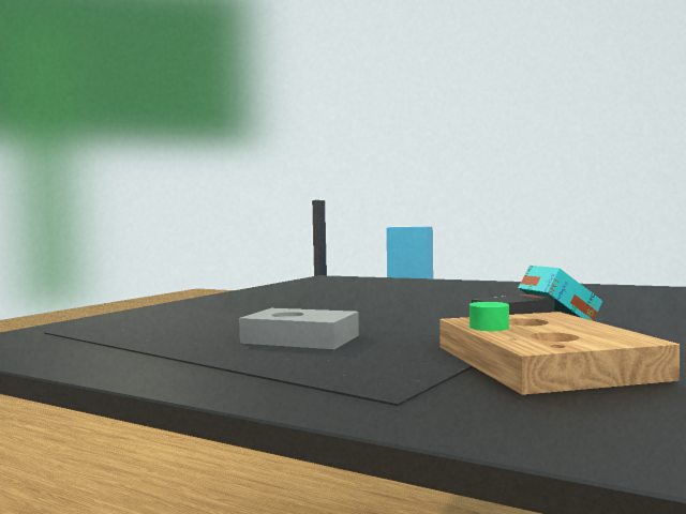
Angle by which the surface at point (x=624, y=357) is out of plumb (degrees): 0
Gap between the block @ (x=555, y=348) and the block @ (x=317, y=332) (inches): 4.9
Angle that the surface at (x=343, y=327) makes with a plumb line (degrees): 0
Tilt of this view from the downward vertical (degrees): 86
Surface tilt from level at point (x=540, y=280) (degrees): 57
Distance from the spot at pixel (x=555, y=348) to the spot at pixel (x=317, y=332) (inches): 11.8
